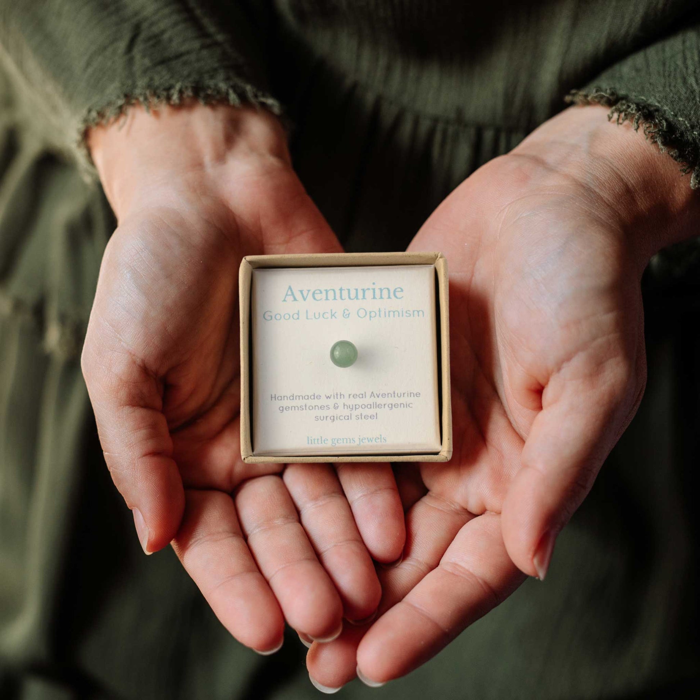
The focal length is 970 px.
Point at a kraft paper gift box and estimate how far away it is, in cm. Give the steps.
Location: (356, 391)
Edges: (241, 339), (449, 376)
Span in the image = sqrt((449 - 241)**2 + (376 - 339)**2) = 211 px
Physical span ~ 5.2 cm
Distance = focal length * physical span / span in the image = 970 * 5.2 / 211 = 23.9 cm
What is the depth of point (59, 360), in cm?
28.4
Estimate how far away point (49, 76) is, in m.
0.274
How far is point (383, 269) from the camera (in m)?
0.242
